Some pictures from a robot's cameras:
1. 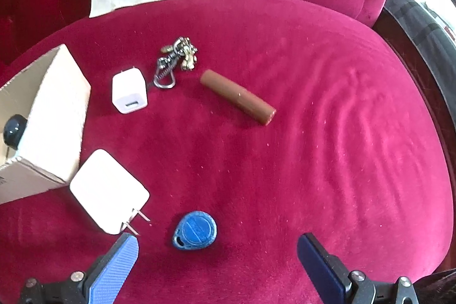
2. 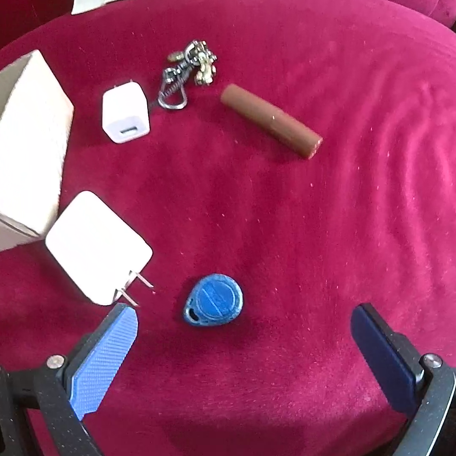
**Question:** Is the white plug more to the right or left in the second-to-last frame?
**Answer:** left

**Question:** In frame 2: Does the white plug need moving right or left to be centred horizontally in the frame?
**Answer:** right

